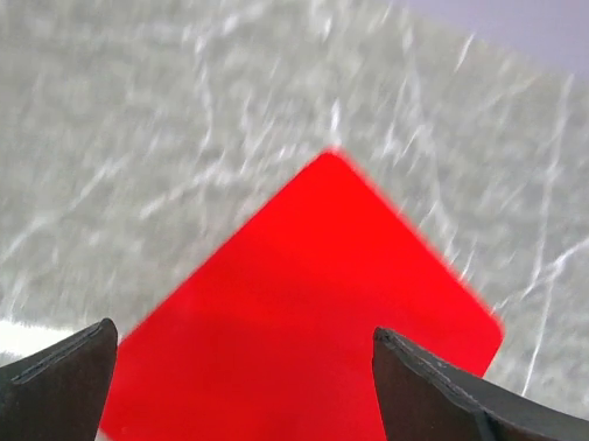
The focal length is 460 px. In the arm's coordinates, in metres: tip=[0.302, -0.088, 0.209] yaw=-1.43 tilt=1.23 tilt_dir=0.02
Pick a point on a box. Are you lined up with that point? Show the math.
Box: pixel (308, 372)
Where the gripper would land if it went straight down: (182, 379)
Offset right in the picture ≈ 0.078 m
Offset up in the picture ≈ 0.007 m
Picture right, in the arm's axes = (cos(yaw), sin(yaw)) = (cos(-1.43), sin(-1.43)) = (0.140, -0.990)
Picture up, in the arm's axes = (-sin(yaw), cos(yaw)) = (0.990, 0.140)
Move = offset right × picture right + offset up × picture up = 0.078 × (0.140, -0.990) + 0.007 × (0.990, 0.140) = (0.018, -0.076) m
Goal = tip + move = (0.302, -0.088) + (0.018, -0.076) = (0.320, -0.164) m
Length of the move = √(0.018² + (-0.076)²) = 0.078 m
Lined up (within 0.02 m)? 0.078 ≥ 0.02, so no
